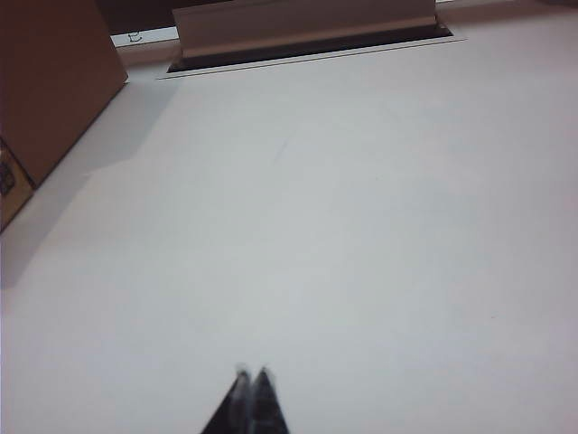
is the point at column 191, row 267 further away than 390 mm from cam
no
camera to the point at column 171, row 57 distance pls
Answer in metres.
0.605 m
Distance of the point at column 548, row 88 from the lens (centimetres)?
39.3 cm
